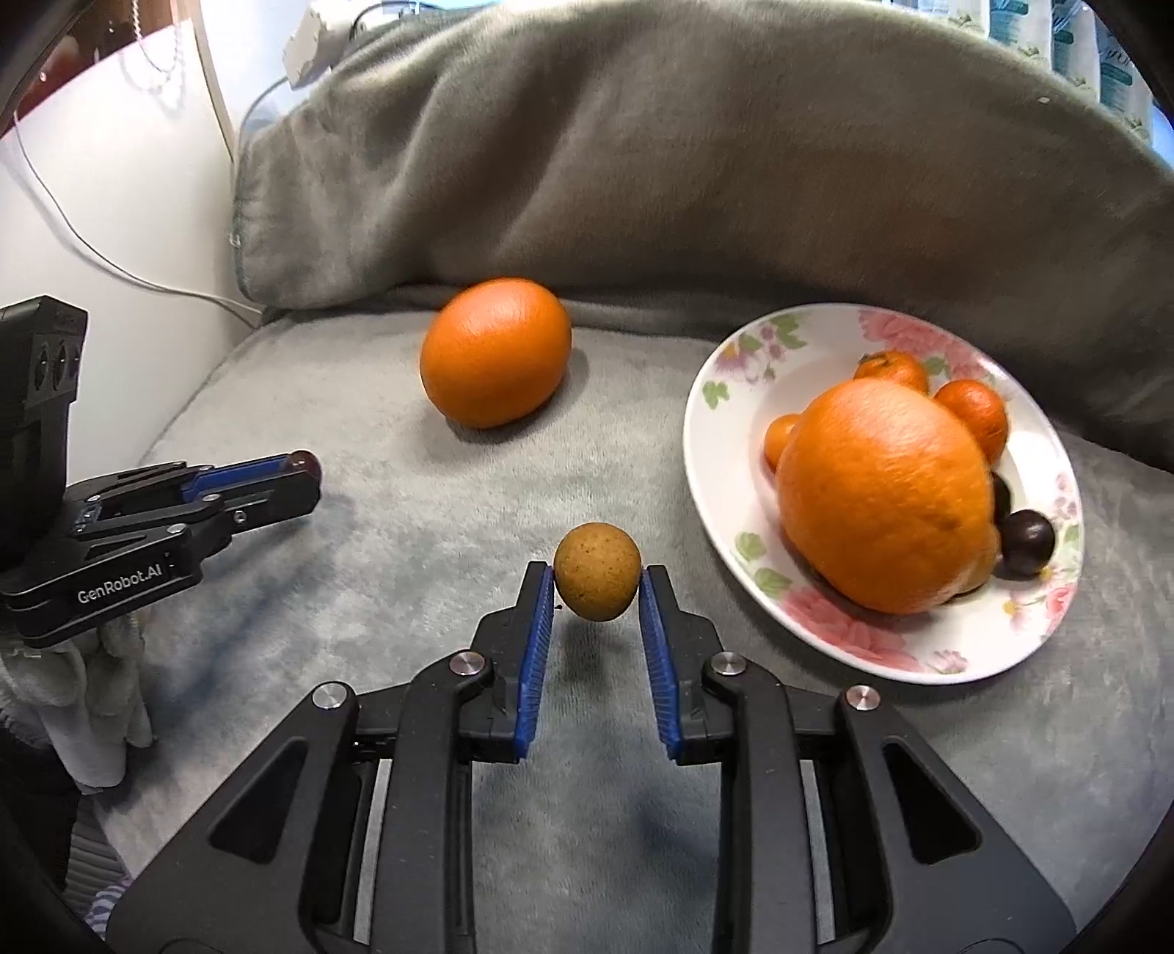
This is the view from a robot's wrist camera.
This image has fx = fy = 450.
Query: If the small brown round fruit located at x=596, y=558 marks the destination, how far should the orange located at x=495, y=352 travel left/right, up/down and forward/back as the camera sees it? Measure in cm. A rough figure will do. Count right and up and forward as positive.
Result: (4, -7, -6)
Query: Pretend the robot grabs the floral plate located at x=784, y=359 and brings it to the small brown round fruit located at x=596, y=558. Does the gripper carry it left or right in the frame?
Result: left
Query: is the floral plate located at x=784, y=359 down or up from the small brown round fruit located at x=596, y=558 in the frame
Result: up
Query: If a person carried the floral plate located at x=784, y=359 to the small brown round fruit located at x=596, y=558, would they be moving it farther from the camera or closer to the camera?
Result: closer
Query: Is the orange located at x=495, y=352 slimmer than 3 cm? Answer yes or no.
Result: No.
